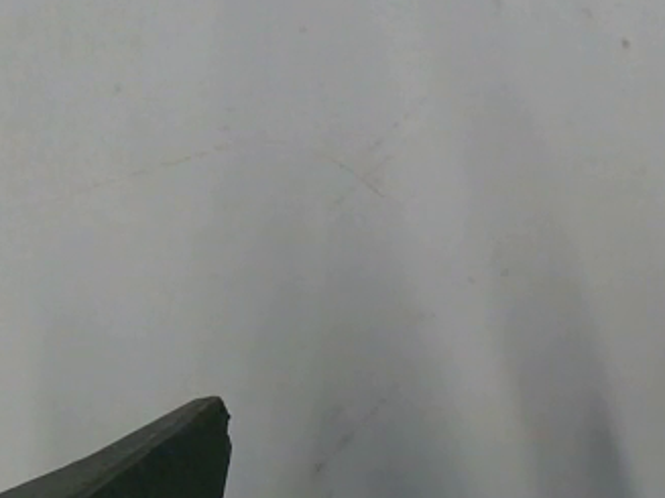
Question: the depth at the spot at pixel (594, 70)? Roughly is fine.
Answer: 235 millimetres

Question: What is the Euclidean distance between the spot at pixel (194, 269) and the spot at pixel (106, 183)? Roughly is fine.
Answer: 41 millimetres

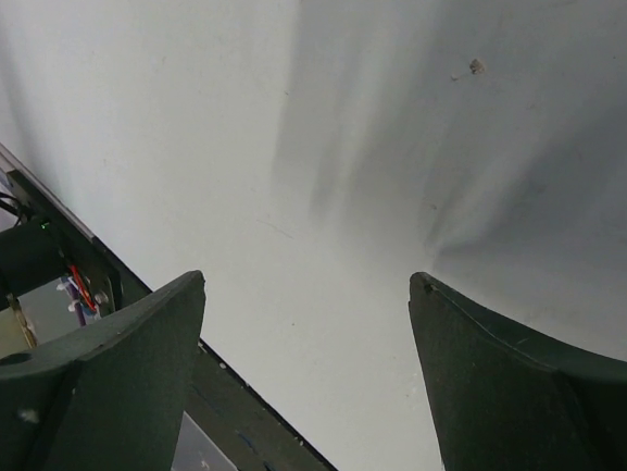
Question: the depth at the spot at pixel (347, 98)? Roughly is fine.
Answer: 151 millimetres

Question: What is the Euclidean distance between the spot at pixel (511, 48) and the spot at pixel (500, 439)? Roughly is fine.
Answer: 95 millimetres

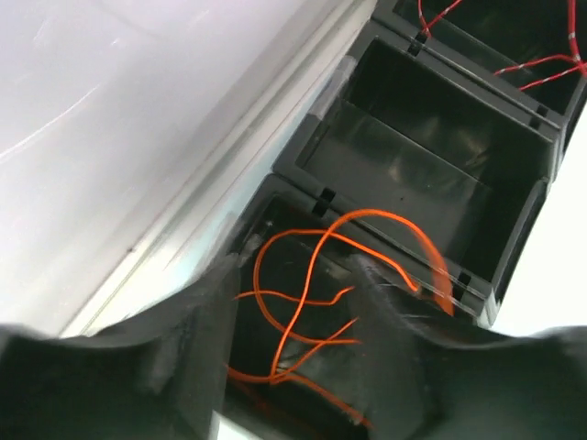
Question: the depth at the spot at pixel (537, 313)? Roughly is fine.
Answer: 282 millimetres

Question: What is the Euclidean distance between the spot at pixel (401, 41) and the spot at pixel (294, 330)? Roughly is fine.
Answer: 205 millimetres

